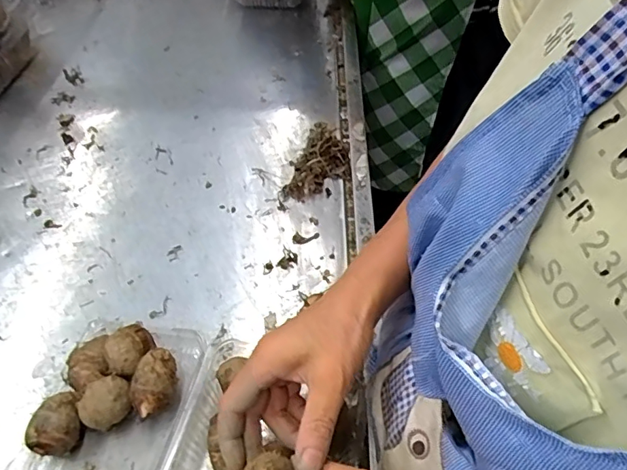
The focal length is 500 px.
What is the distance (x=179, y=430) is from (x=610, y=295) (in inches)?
12.38

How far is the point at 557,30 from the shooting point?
8.49 inches

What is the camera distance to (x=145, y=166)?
1.891 ft

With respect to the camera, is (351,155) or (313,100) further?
(313,100)

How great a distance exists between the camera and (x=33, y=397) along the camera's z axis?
16.86 inches

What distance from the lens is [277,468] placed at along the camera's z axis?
28.9cm

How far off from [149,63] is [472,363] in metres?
0.636

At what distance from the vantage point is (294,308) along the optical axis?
0.481m

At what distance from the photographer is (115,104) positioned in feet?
2.104

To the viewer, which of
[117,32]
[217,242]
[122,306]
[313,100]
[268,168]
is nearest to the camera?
[122,306]

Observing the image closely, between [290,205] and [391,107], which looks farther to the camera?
[391,107]

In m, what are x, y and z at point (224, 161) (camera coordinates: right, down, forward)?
(-0.105, -0.086, 0.588)

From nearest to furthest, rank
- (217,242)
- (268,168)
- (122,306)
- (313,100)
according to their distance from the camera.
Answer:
1. (122,306)
2. (217,242)
3. (268,168)
4. (313,100)

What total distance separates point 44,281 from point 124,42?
0.384 meters

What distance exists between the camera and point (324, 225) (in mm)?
538

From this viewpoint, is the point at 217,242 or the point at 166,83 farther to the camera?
the point at 166,83

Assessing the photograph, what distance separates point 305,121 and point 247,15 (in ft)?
0.760

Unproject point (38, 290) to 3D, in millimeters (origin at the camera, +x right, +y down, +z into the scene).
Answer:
(-265, 53, 484)

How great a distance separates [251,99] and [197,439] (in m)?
0.424

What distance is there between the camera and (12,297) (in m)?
0.477

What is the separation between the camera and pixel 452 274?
0.213 meters

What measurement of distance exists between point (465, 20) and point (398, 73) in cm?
11.2

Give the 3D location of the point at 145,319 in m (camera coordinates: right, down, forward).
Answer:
(-0.157, 0.079, 0.469)
